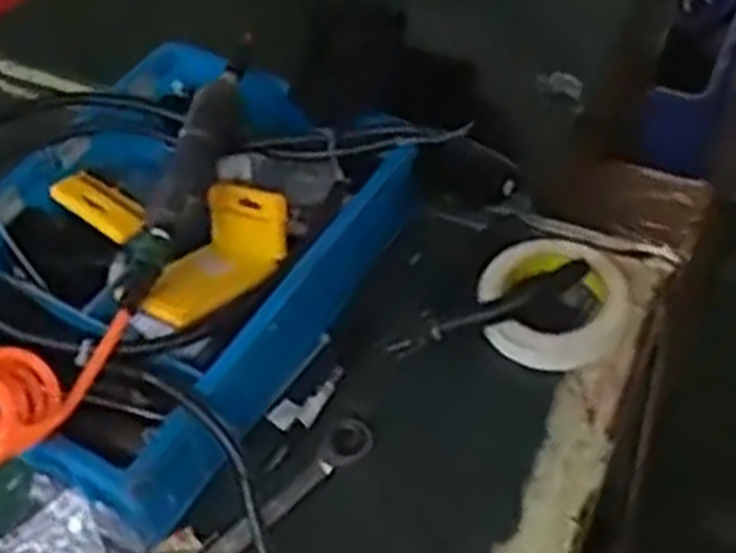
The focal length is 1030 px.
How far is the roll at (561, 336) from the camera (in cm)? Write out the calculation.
Opposite edges: (477, 300), (630, 301)
Actual size ≈ 11.6 cm
Apparent size = √((630 - 477)² + (301 - 300)²) = 153 px
Distance = focal length × actual size / apparent size = 1030 × 11.6 / 153 = 78.1 cm
